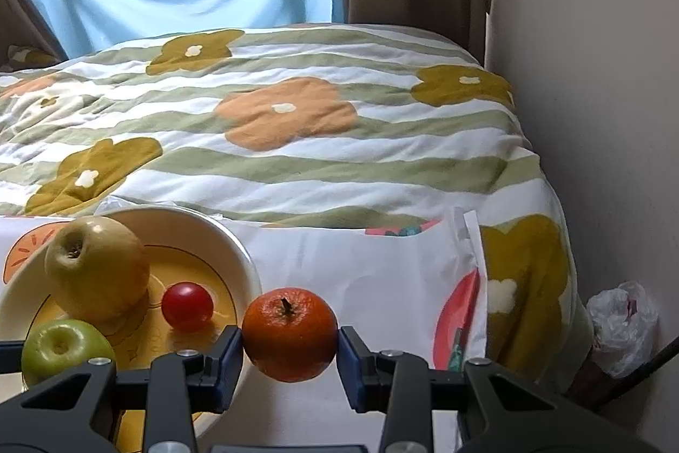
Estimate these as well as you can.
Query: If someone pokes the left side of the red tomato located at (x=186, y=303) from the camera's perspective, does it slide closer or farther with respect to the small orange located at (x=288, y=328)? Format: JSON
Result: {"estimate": "closer"}
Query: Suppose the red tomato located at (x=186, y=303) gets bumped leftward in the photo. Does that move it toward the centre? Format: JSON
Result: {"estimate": "no"}
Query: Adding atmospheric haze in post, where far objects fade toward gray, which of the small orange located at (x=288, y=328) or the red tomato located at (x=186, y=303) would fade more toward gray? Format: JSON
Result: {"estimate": "the red tomato"}
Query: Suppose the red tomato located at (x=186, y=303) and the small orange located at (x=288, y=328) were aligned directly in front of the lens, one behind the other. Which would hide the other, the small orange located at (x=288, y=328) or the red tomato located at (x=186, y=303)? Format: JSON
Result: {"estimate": "the small orange"}
